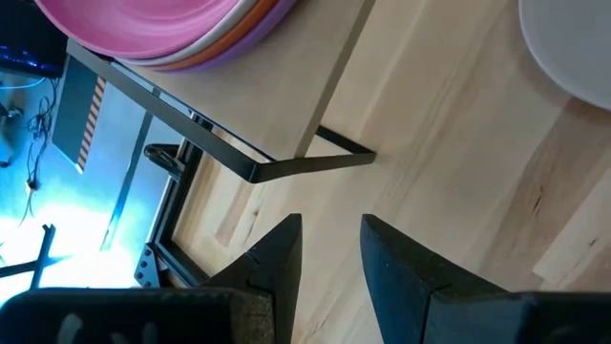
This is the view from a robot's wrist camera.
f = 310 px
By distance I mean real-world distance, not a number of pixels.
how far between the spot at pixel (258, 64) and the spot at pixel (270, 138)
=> About 4.4 cm
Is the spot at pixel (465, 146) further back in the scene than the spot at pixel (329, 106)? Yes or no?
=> No
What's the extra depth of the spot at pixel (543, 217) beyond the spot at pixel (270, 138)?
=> About 5.9 cm
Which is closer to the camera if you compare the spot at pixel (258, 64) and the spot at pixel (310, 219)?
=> The spot at pixel (258, 64)
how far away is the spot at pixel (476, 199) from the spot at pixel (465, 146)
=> About 4.5 cm
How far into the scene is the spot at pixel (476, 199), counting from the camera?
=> About 25.7 cm
